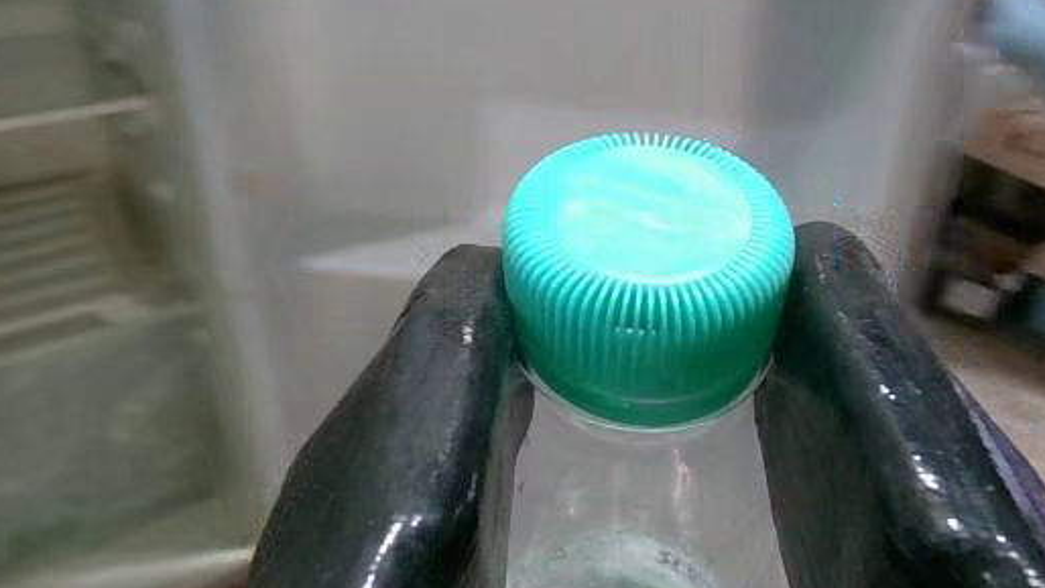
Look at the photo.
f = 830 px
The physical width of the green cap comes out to 2.8 cm.
